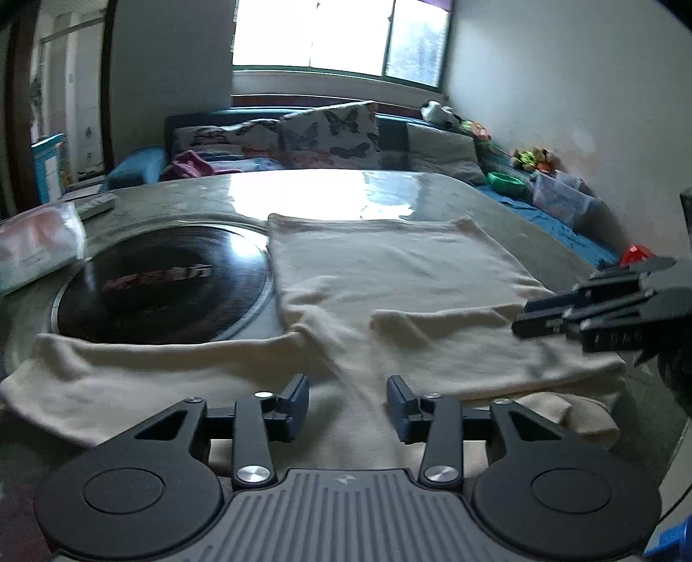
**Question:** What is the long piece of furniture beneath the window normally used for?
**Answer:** Sitting or reclining

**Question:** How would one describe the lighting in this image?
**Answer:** Dim interior with bright window light

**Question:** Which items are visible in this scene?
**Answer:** A cream long-sleeved garment, a table with a round black panel, a sofa with cushions, toys, a plastic bin and robotic grippers are visible.

**Question:** 500 cm — is the surface at (431, 40) closer than that to the camera? (Y/N)
**Answer:** Y

**Question:** Tell me the distance from the viewpoint to the black round hotplate near (164, 294).
**Answer:** 24.9 cm

**Question:** The cream sweater near (389, 277) is how far from the camera?
**Answer:** 29.8 cm

**Question:** what depth is the table near (519, 225) at
**Answer:** 50.7 cm

